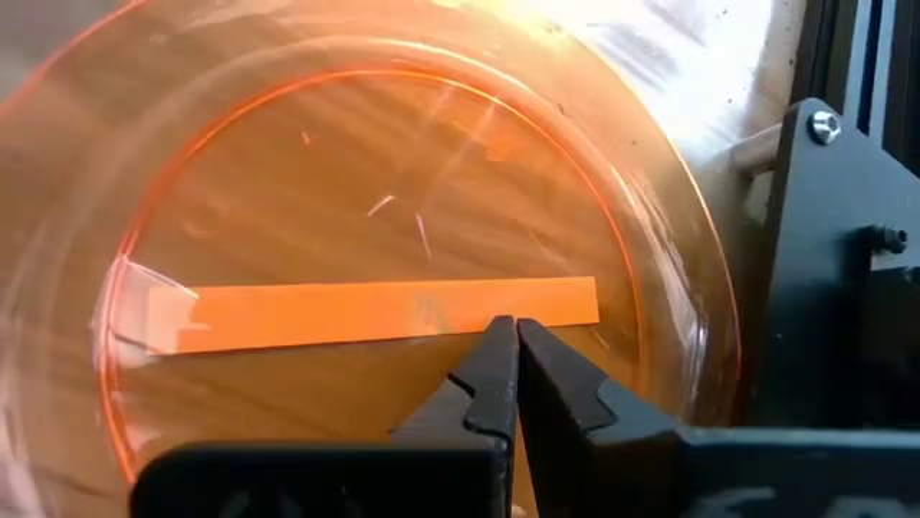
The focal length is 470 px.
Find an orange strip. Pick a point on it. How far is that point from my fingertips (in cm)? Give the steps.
Where the fingertips would meet: pixel (514, 339), depth ≈ 10.9 cm
Orange strip: pixel (209, 318), depth ≈ 8.7 cm
Forward = object depth − fingertip depth = 8.7 − 10.9 = -2.2 cm
Right of the fingertips ≈ -5.9 cm
Down from the fingertips ≈ -0.7 cm
Straight-line distance = √(forward² + right² + down²) = √((-2.2)² + (-5.9)² + (-0.7)²) = 6.3 cm
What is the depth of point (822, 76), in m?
0.163
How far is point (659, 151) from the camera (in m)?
0.138
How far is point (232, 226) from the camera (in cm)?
9.1
